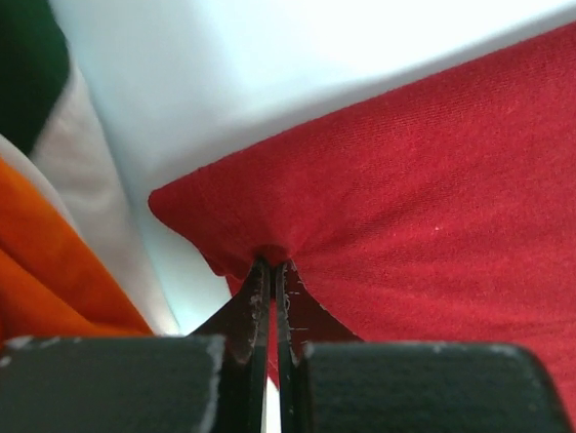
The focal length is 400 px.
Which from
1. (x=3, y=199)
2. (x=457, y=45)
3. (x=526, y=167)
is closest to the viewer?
(x=3, y=199)

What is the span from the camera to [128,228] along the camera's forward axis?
13.4 centimetres

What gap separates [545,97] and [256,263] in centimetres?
10.1

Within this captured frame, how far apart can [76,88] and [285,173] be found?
0.213 ft

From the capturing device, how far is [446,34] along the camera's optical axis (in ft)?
0.346

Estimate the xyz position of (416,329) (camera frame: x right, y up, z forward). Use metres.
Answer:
(0.051, -0.045, 0.158)

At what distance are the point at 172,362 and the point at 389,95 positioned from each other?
10.4cm

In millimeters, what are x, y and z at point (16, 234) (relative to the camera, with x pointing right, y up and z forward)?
(-59, -4, 83)

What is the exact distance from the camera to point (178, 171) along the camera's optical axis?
5.26 inches

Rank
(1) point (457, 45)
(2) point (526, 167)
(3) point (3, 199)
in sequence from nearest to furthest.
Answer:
(3) point (3, 199) → (1) point (457, 45) → (2) point (526, 167)

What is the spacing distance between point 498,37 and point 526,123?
2.9 centimetres

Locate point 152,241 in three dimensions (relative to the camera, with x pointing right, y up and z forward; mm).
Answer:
(-52, -9, 149)

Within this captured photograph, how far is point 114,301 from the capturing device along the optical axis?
0.108 meters

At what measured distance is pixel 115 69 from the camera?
0.115 meters

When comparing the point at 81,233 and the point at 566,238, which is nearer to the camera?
the point at 81,233

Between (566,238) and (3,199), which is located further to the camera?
(566,238)

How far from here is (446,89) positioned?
4.51 inches

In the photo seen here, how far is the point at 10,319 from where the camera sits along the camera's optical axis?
8.4 centimetres

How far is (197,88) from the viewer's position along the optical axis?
0.117m

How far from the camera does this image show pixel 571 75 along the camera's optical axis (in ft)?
0.366

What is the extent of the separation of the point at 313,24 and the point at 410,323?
0.373 ft

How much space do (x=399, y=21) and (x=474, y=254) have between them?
0.084m
